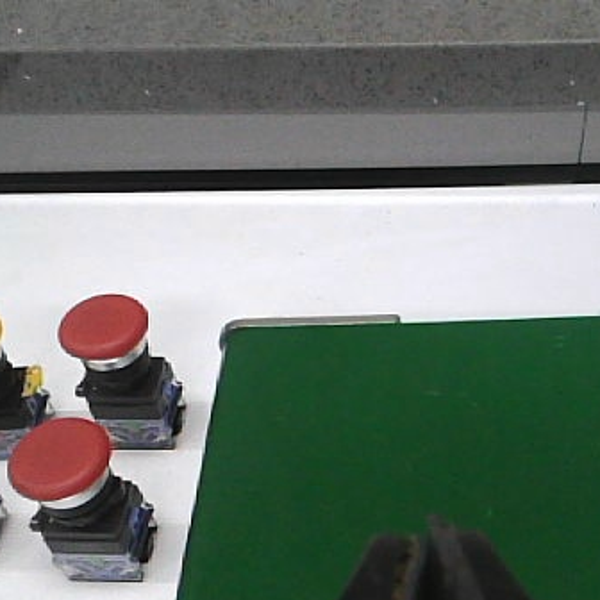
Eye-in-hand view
Operator: To put the red button cap seen at x=104, y=329 at the image centre by sliding the object itself, should it move left or right?
Robot: right
Operator: Between saying the red button cap seen at x=104, y=329 is on the photo's right and saying it is on the photo's left, which is the mistake, the first or the second?
Robot: the first
